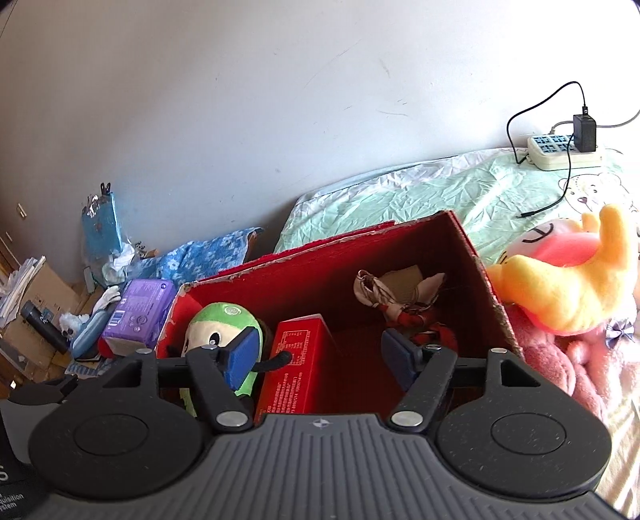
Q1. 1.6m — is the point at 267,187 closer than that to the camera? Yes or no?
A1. yes

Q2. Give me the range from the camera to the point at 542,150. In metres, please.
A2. approximately 0.40m

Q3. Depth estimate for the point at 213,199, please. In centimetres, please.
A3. approximately 71cm

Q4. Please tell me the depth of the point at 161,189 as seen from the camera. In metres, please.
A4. approximately 0.71m

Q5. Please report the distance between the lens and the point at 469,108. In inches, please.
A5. approximately 18in

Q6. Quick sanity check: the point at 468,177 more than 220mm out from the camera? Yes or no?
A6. yes

